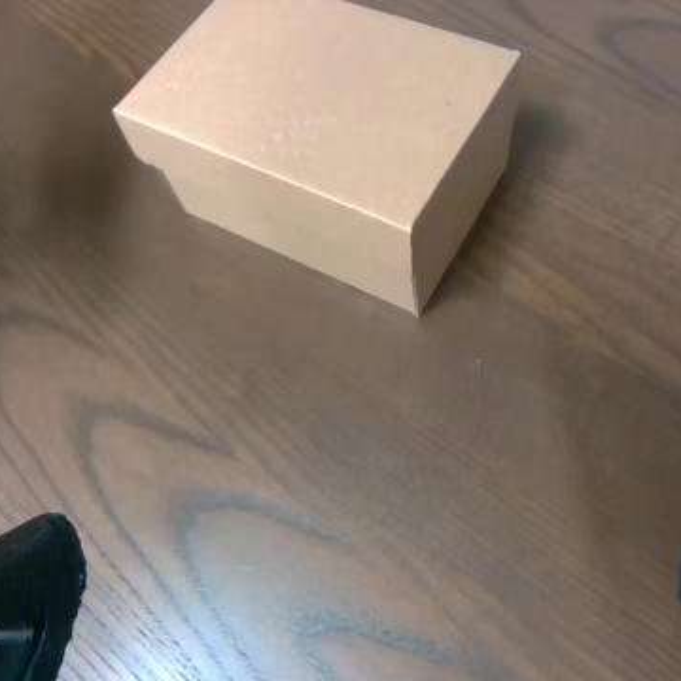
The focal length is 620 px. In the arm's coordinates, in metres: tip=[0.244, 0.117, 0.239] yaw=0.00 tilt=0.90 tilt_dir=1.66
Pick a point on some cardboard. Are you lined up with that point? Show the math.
Cardboard: at (316, 114)
Where the gripper would land if lowered vertically: (430, 620)
Gap right in the picture ~ -0.052 m
Gap up in the picture ~ 0.246 m
Picture right, in the arm's axes = (cos(yaw), sin(yaw)) = (cos(0.00), sin(0.00)) = (1.000, 0.000)
Picture up, in the arm's axes = (-sin(yaw), cos(yaw)) = (0.000, 1.000)
Move = gap right * picture right + gap up * picture up = -0.052 * (1.000, 0.000) + 0.246 * (0.000, 1.000) = (-0.052, 0.246) m
Goal = tip + move = (0.244, 0.117) + (-0.052, 0.246) = (0.192, 0.363) m
Length of the move = sqrt((-0.052)**2 + 0.246**2) = 0.251 m
Lined up (within 0.02 m)? 0.251 >= 0.02, so no
